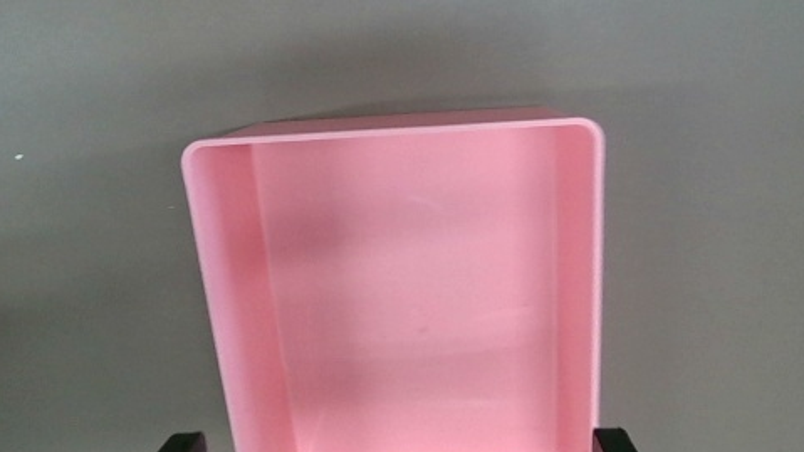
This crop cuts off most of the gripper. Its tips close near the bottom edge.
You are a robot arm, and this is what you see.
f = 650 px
Q: Advance the TCP 80 cm along its approach direction: would it remain short of the pink bin at [408, 304]? (yes/no)
A: No
